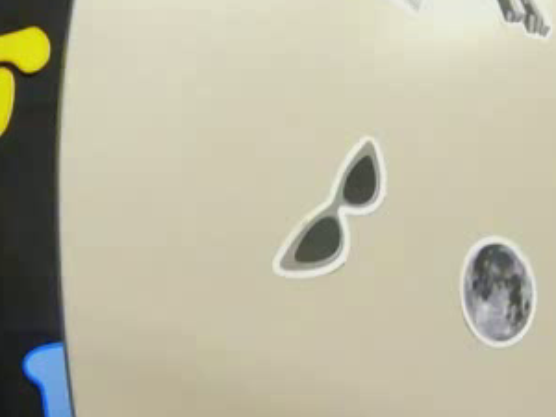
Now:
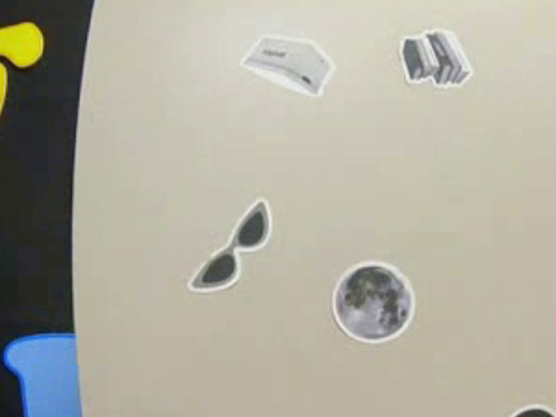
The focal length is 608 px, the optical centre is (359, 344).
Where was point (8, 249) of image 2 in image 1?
[23, 257]
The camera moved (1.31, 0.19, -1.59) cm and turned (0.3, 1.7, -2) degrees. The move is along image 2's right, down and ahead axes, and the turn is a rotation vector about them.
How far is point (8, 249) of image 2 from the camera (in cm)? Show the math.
In image 1: (23, 257)
Lens distortion: too large to triangulate
Depth by eye ~ 72.8 cm
